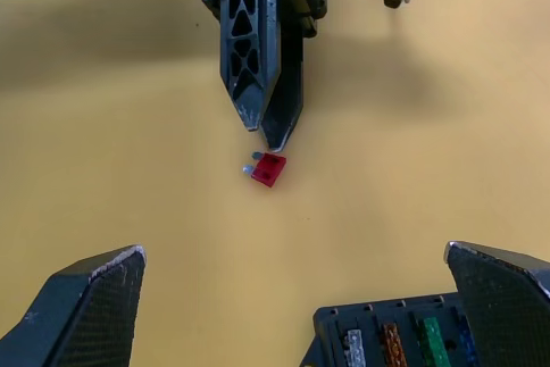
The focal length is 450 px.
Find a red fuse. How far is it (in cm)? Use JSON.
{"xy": [271, 165], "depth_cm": 23.3}
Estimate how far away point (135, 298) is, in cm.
9.8
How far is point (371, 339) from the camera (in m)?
0.177
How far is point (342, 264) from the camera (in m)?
0.212
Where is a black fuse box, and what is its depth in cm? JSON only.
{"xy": [389, 364], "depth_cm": 16.9}
